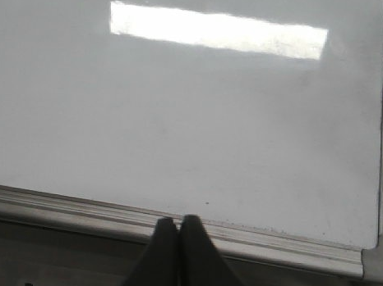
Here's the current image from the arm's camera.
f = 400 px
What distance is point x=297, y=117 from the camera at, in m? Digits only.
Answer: 0.294
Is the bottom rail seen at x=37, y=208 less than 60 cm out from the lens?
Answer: Yep.
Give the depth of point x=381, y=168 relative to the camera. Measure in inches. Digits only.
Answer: 11.4
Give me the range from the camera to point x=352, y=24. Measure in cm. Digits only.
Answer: 31.2
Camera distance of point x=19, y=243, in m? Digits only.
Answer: 0.297
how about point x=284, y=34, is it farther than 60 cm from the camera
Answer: Nope.
